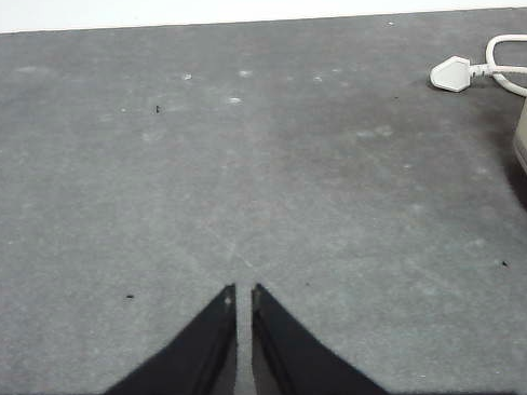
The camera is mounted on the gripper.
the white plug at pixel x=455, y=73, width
3.9 cm
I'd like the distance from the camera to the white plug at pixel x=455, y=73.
49.0 cm
